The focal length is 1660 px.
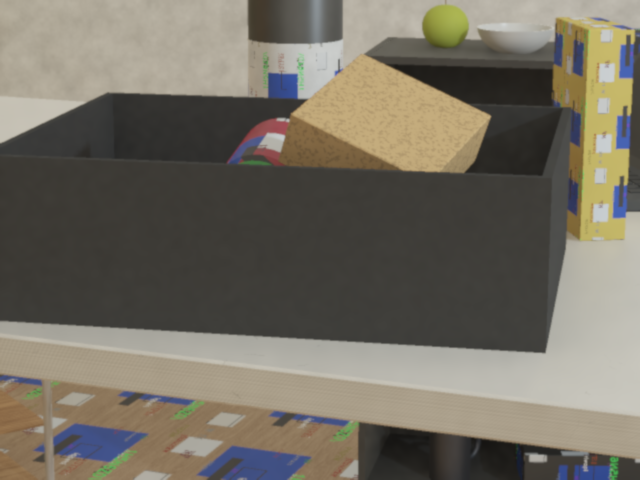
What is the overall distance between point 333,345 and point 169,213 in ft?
0.475

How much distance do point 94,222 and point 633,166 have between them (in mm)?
716

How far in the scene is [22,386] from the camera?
3790 millimetres

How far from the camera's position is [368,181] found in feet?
3.650

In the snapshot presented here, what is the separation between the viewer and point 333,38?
1.513m

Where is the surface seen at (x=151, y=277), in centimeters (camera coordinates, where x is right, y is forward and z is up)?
(-11.7, 115.8, -2.6)

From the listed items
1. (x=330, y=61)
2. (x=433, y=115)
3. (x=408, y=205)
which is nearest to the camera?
(x=408, y=205)

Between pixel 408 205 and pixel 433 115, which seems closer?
pixel 408 205

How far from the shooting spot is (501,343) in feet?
3.679

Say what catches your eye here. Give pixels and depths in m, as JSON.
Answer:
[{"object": "box", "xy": [595, 121], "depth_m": 1.403}]

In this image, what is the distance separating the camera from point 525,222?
1.099 meters

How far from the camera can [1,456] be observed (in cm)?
334.7

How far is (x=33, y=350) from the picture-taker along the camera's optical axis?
3.769ft

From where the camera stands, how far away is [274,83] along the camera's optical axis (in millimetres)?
1509

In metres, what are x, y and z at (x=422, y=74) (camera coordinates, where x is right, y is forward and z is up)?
(0.173, 2.801, 0.279)

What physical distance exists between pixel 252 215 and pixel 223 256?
3.6 centimetres

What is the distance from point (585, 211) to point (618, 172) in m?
0.043

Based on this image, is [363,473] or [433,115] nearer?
[433,115]
